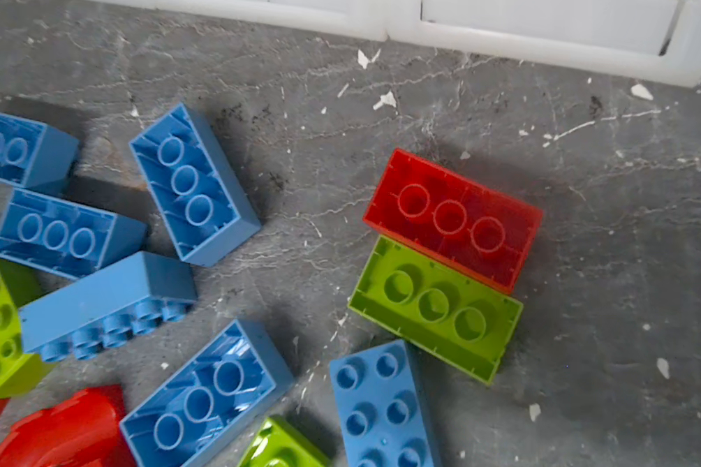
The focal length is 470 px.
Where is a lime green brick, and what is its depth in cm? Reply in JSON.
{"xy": [415, 296], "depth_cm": 19.4}
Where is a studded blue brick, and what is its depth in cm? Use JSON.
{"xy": [214, 401], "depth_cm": 19.0}
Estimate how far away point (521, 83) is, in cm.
21.1
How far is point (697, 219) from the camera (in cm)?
18.4
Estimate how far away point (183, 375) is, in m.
0.196
